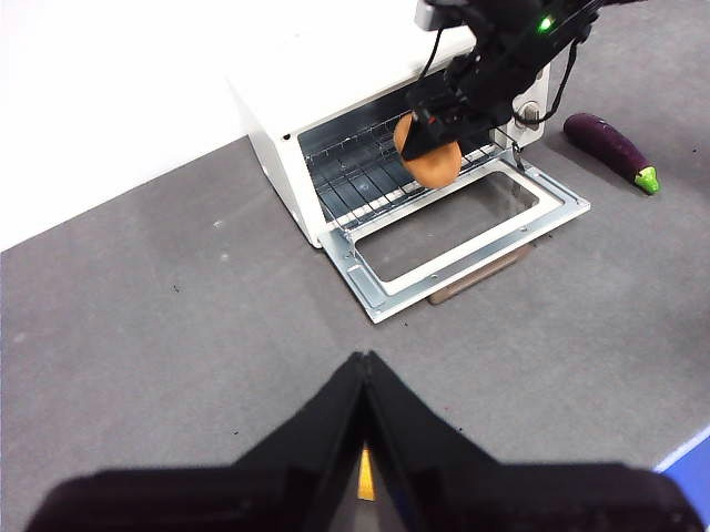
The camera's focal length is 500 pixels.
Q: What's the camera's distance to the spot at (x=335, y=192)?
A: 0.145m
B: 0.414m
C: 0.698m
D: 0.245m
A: C
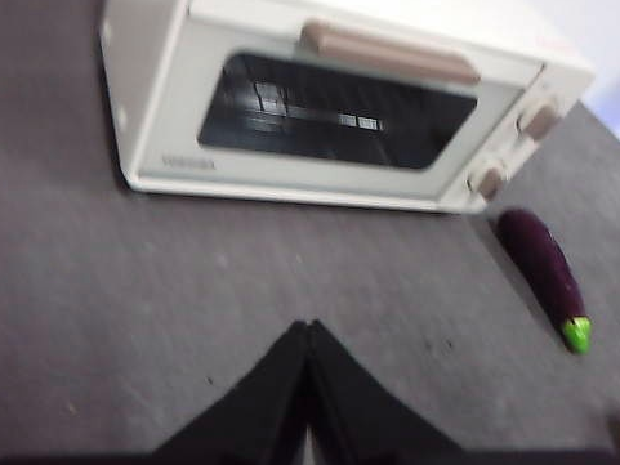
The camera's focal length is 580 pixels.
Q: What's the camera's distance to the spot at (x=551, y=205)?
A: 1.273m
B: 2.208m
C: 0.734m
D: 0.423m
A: C
